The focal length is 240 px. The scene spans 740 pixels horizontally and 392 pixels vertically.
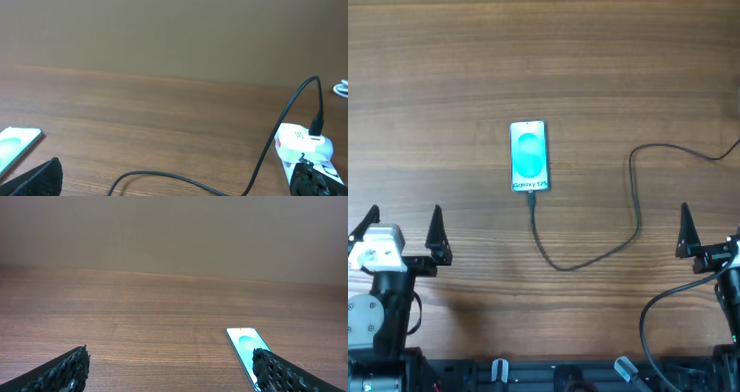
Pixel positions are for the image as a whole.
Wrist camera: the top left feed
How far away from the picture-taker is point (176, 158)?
1.219ft

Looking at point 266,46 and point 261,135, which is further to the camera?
point 266,46

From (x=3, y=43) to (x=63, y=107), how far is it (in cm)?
36.3

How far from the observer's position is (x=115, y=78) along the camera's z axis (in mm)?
632

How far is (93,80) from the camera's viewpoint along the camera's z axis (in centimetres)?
61.4

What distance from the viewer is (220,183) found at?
0.332m

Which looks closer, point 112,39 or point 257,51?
point 257,51

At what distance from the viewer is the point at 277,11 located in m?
0.533

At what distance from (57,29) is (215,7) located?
16.50 inches

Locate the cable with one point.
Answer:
(255, 169)

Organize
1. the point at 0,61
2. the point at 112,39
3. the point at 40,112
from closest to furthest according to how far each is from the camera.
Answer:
the point at 40,112, the point at 112,39, the point at 0,61

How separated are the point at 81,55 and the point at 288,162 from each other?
1.858ft

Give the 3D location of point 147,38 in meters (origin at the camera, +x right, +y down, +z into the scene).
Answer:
(-0.068, -0.155, 0.607)

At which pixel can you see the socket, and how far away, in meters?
(304, 143), 0.325 meters

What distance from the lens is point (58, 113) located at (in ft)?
1.553

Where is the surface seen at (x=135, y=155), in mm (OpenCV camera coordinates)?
(-60, 89, 376)

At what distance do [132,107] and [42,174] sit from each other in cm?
42.1

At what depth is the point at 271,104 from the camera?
1.748ft

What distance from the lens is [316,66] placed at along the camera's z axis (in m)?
0.582
